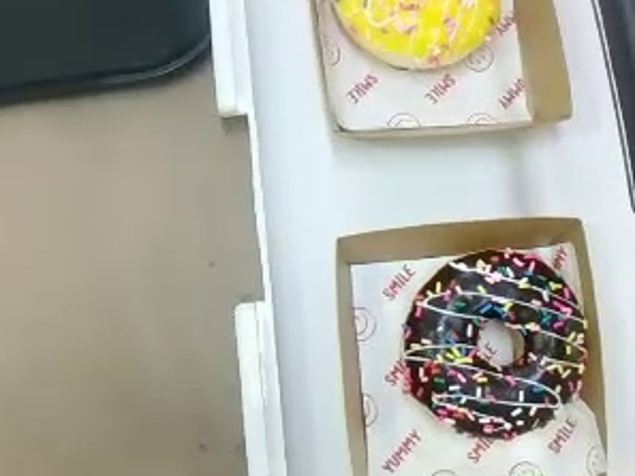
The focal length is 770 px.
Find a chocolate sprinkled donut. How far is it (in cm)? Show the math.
Position in the image: (512, 289)
Endpoints: (496, 250), (496, 438)
Size in the image = 438 - 250 = 188 px
Physical size ≈ 9.1 cm
Depth = focal length * physical size / size in the image = 770 * 9.1 / 188 = 37.3 cm
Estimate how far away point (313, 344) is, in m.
0.392
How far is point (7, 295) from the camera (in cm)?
40.9
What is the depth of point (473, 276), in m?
0.359
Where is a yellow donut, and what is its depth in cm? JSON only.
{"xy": [413, 33], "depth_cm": 38.1}
